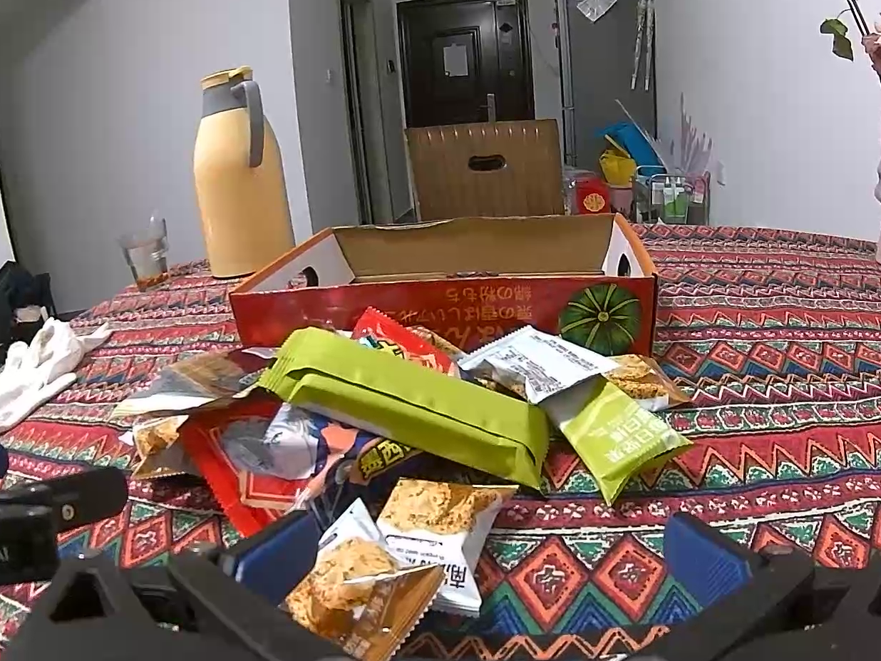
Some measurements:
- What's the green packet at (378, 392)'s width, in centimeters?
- 4.0 cm
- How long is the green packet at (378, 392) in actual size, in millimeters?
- 146 mm
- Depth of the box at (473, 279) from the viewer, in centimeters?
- 35.4 cm
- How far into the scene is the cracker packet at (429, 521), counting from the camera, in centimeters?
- 21.7 cm
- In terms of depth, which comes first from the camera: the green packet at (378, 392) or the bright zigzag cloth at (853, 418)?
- The green packet
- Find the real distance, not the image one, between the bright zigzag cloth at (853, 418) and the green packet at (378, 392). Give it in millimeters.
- 302 mm
